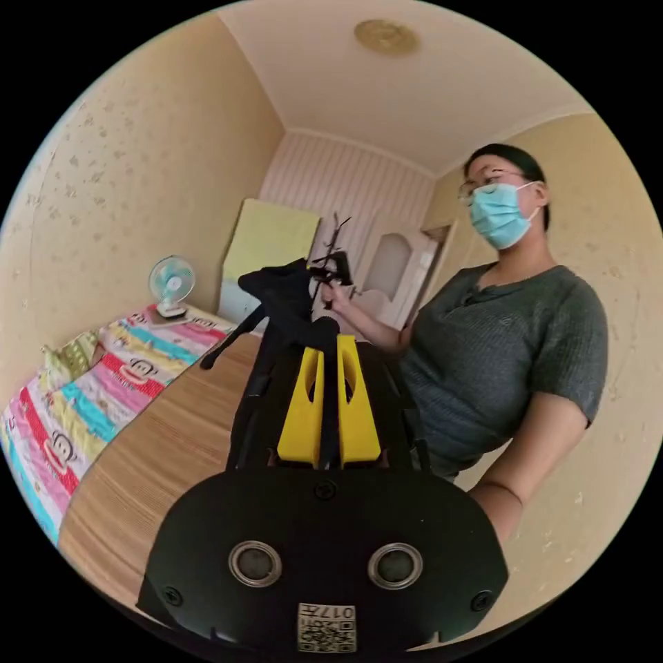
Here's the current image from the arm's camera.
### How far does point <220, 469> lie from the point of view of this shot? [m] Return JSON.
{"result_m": 0.680}

